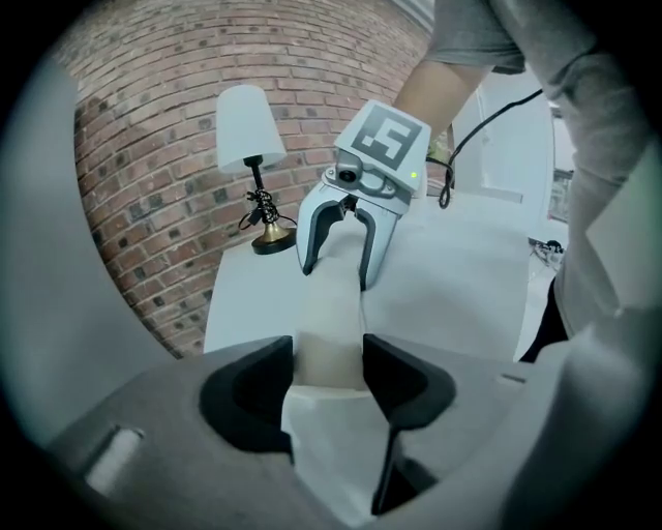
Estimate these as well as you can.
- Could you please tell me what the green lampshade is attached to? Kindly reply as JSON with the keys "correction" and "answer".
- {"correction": "The lampshade is white, not green.", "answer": "It is attached to a dark lamp stand with a round base."}
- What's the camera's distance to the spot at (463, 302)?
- approximately 14.1cm
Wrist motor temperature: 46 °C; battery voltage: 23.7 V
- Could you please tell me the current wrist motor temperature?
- 46 °C
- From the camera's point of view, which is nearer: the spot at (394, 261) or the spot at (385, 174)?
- the spot at (385, 174)
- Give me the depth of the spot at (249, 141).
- approximately 23.7cm
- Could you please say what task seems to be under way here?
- Handling a pale item with two grippers.
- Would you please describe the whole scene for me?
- Two grippers face each other over a white table, with a pale, whitish item between them. A person's arm is behind the far gripper, which has a black-and-white square marker on it. A lamp stands on the table in front of a brick wall, and a black cable hangs on the right.
